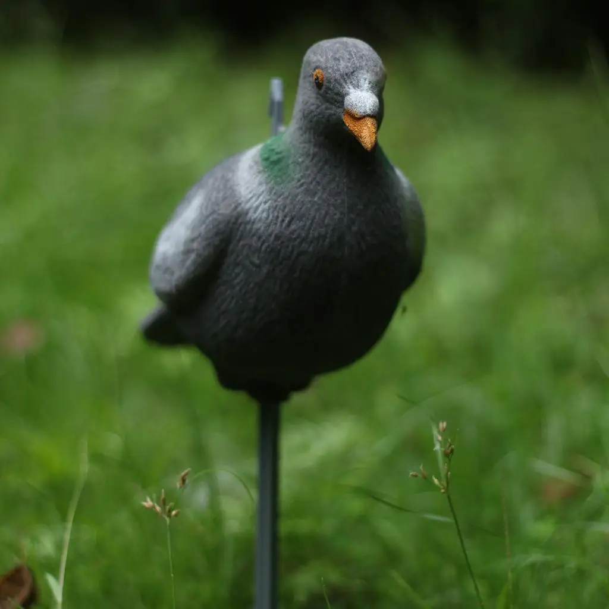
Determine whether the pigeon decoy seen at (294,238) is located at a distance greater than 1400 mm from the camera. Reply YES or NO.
NO
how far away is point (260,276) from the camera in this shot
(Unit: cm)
68.8
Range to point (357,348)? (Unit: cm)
72.8
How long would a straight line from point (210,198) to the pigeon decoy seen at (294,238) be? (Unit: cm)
5.9
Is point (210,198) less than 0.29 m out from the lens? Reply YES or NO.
NO
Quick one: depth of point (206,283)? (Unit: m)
0.716
